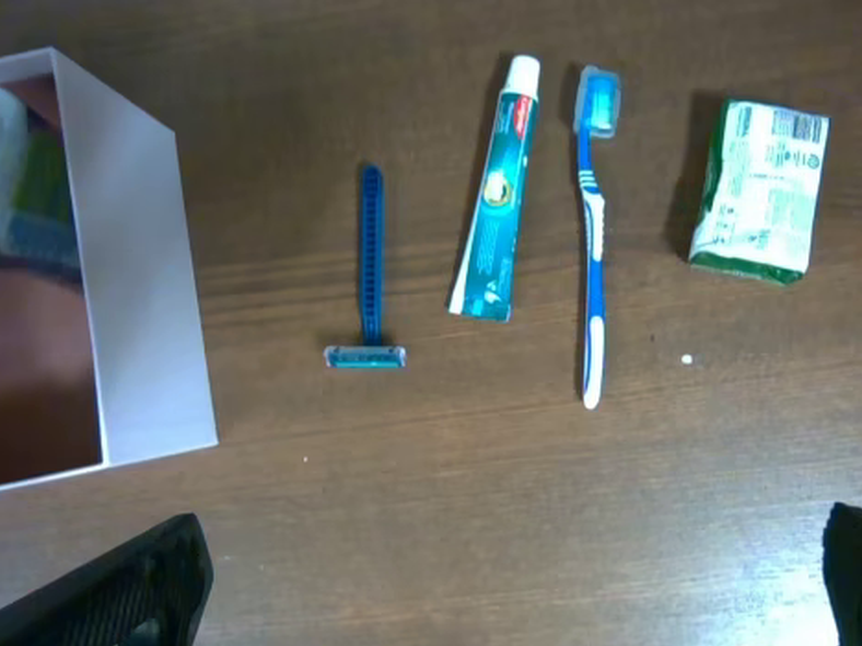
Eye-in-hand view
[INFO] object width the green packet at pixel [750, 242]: 5 cm
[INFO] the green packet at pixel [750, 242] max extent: 9 cm
